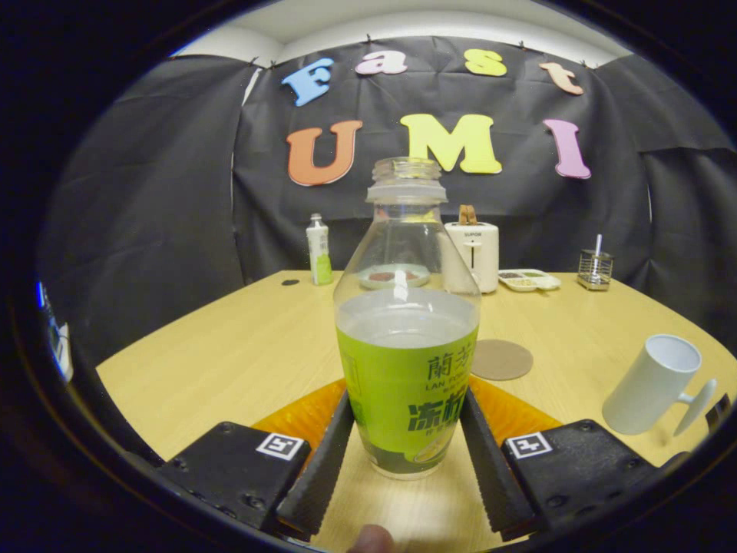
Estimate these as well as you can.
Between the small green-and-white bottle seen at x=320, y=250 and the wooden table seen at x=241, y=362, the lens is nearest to the wooden table.
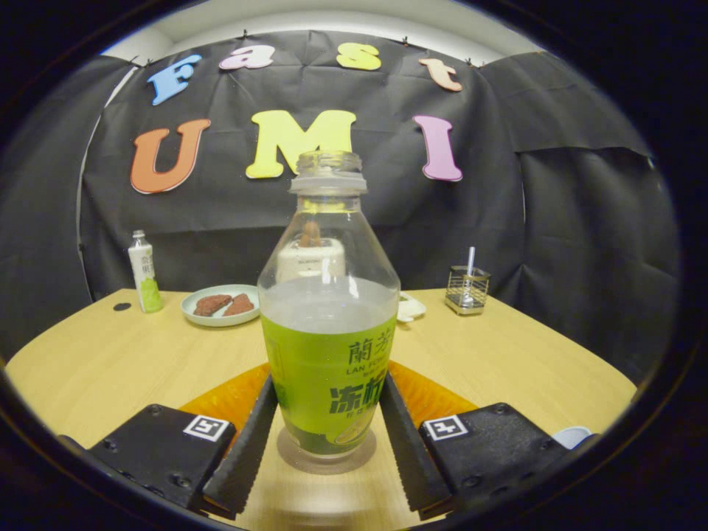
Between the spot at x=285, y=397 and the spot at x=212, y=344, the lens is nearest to the spot at x=285, y=397.
